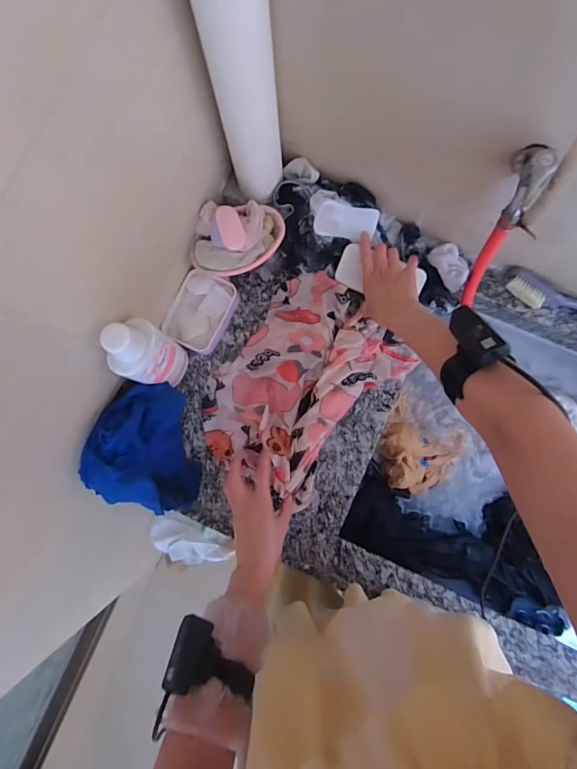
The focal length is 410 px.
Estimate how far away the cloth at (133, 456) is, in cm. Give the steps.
Opposite edges: (156, 384), (156, 515)
Real span ~ 19.8 cm
Span in pixels = 515 - 384 = 131 px
Depth = focal length * real span / span in pixels = 410 * 19.8 / 131 = 62.0 cm
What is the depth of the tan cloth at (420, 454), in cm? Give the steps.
Opposite edges: (383, 430), (445, 476)
Real span ~ 14.4 cm
Span in pixels = sqrt((445 - 383)**2 + (476 - 430)**2) = 77 px
Depth = focal length * real span / span in pixels = 410 * 14.4 / 77 = 76.7 cm
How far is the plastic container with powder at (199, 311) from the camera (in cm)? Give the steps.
Opposite edges: (219, 277), (184, 347)
Real span ~ 13.2 cm
Span in pixels = sqrt((219 - 184)**2 + (347 - 277)**2) = 78 px
Depth = focal length * real span / span in pixels = 410 * 13.2 / 78 = 69.4 cm
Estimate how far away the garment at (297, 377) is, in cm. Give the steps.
Opposite edges: (358, 294), (221, 467)
Real span ~ 35.9 cm
Span in pixels = sqrt((358 - 221)**2 + (467 - 294)**2) = 221 px
Depth = focal length * real span / span in pixels = 410 * 35.9 / 221 = 66.6 cm
